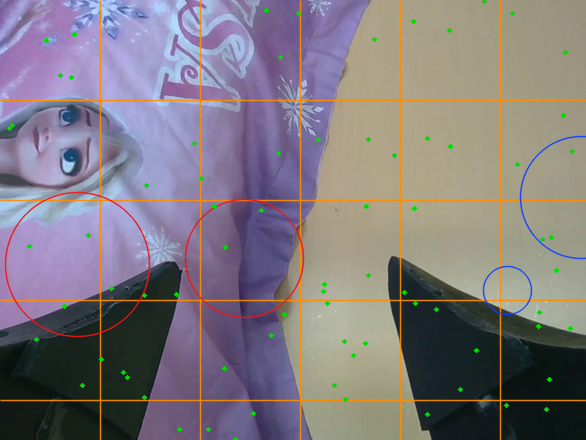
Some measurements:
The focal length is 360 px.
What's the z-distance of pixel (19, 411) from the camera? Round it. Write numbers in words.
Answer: Seven centimetres.
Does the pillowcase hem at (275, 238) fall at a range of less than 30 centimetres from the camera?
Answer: No.
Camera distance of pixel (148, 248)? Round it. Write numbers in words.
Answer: Twenty-four centimetres.
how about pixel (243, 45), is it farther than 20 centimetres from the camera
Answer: Yes.
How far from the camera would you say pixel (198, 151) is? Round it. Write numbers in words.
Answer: Twenty-eight centimetres.
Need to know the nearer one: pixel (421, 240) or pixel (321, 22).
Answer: Pixel (421, 240).
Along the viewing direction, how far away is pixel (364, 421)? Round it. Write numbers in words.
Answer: Thirty centimetres.
